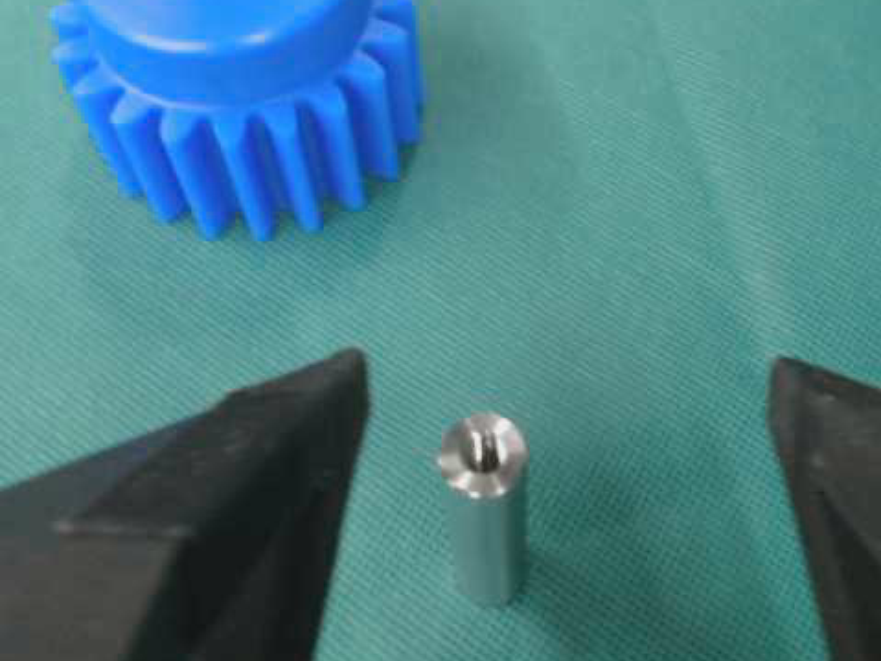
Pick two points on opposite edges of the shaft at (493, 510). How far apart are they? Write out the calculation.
True size ≈ 1.1 cm
Edges: (447, 510), (526, 510)
Size in the image = 526 − 447 = 79 px
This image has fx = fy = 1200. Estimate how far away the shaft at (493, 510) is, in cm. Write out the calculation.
Depth = focal length × true size ÷ size in the image = 1200 × 1.1 ÷ 79 = 16.7 cm
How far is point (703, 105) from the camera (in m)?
0.249
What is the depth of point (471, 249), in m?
0.229
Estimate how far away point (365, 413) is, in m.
0.152
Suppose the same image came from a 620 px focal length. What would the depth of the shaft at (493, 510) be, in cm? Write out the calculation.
Depth = focal length × true size ÷ size in the image = 620 × 1.1 ÷ 79 = 8.6 cm
